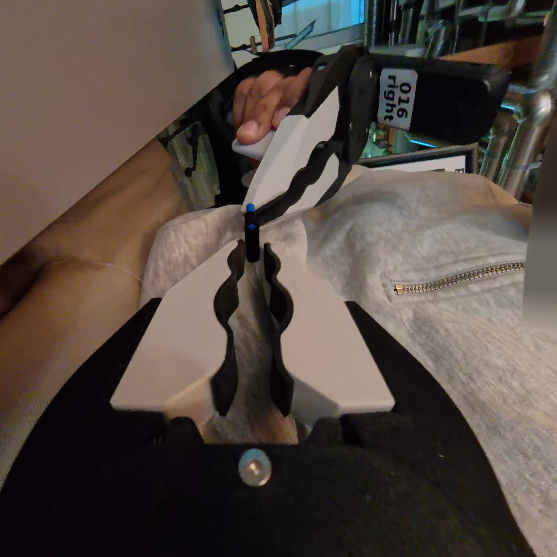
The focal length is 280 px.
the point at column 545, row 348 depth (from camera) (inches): 6.2
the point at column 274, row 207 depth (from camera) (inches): 6.5
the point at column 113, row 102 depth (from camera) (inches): 3.9
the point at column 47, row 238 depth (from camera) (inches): 4.7
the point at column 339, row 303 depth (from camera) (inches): 3.8
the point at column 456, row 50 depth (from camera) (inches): 129.4
